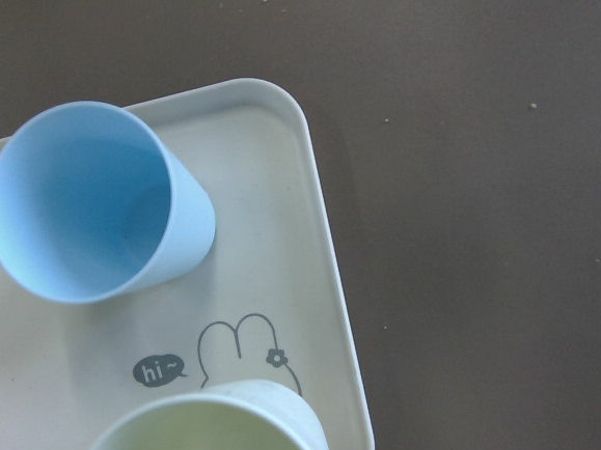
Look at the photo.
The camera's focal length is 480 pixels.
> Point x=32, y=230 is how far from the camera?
Close to 19.7 cm.
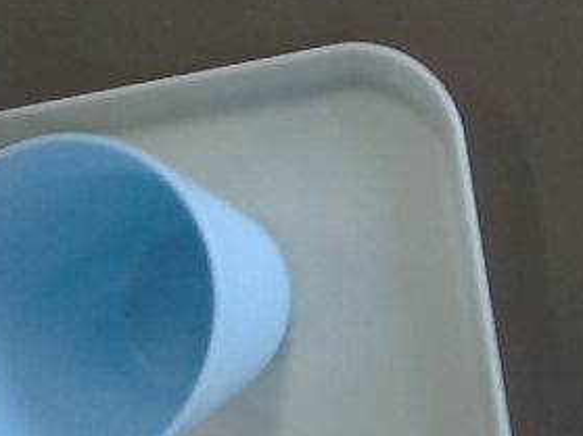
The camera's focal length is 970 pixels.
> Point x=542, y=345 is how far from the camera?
Close to 27.4 cm.
